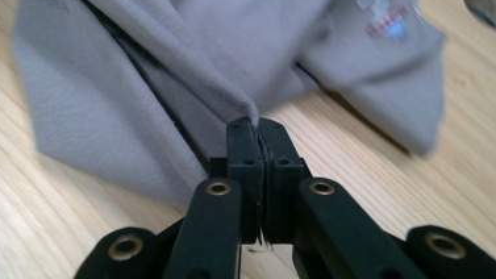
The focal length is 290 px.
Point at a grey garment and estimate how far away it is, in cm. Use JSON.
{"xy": [242, 29], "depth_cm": 16.0}
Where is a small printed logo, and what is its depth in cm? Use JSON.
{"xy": [387, 26], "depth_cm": 17.7}
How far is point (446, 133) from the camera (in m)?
0.17
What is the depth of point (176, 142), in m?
0.11
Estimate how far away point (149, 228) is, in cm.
11.2
